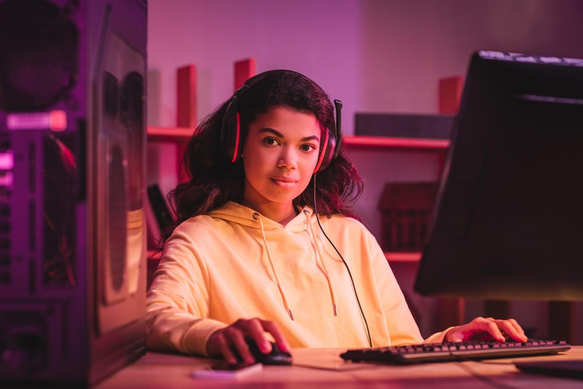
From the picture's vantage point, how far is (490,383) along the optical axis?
0.75m

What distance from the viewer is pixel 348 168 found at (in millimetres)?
1753

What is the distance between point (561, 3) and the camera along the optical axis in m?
3.12

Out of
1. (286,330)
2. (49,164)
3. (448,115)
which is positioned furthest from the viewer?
(448,115)

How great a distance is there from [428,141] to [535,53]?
0.90m

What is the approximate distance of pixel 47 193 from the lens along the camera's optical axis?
0.71 m

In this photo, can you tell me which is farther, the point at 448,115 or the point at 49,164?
the point at 448,115

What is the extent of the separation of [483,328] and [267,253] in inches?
23.1

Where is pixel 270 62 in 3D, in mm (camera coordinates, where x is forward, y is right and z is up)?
(2799, -97, 597)

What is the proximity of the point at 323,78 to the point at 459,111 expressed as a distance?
7.04 ft

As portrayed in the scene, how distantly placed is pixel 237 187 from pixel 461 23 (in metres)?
1.88

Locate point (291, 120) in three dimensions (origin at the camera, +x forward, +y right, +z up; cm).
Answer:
(147, 0, 18)

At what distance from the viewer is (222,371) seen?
0.78m

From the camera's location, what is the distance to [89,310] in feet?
2.31

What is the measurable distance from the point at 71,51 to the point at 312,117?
2.78 feet

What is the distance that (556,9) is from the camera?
10.2ft

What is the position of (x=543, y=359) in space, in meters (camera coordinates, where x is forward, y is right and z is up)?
(0.96, 0.39, -0.26)

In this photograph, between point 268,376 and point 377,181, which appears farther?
point 377,181

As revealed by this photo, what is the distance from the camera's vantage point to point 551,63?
30.3 inches

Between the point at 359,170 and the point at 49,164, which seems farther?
the point at 359,170

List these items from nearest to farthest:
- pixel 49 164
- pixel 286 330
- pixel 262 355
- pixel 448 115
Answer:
pixel 49 164, pixel 262 355, pixel 286 330, pixel 448 115

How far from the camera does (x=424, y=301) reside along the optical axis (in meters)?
2.94

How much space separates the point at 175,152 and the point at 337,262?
1306 mm
